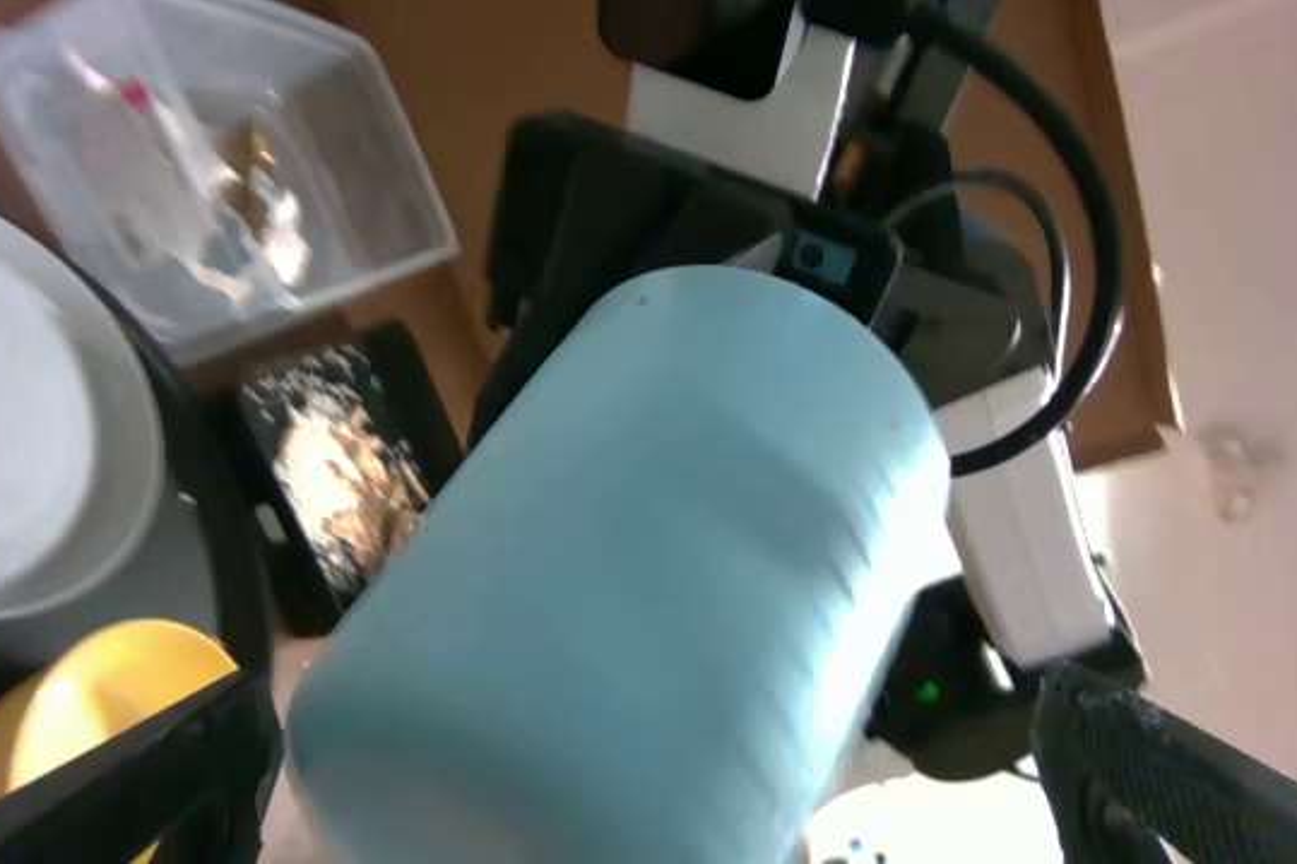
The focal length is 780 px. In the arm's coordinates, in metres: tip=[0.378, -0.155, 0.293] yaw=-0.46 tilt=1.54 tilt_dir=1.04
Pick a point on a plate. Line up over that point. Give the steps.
Plate: at (58, 386)
Going straight down, the gripper lands: left of the image
Gap right in the image ≈ -0.024 m (as if seen from straight overhead; perspective puts the point's pixel right of the landing spot)
Gap up in the image ≈ 0.268 m
Image right, in the arm's axes = (cos(yaw), sin(yaw)) = (cos(-0.46), sin(-0.46)) = (0.896, -0.444)
Image up, in the arm's axes = (-sin(yaw), cos(yaw)) = (0.444, 0.896)
Move = gap right × image right + gap up × image up = -0.024 × (0.896, -0.444) + 0.268 × (0.444, 0.896) = (0.097, 0.251) m
New position = tip + move = (0.378, -0.155) + (0.097, 0.251) = (0.475, 0.096) m
Distance to move = √(0.097² + 0.251²) = 0.269 m
Lined up before the move (within 0.02 m)? 0.269 ≥ 0.02, so no
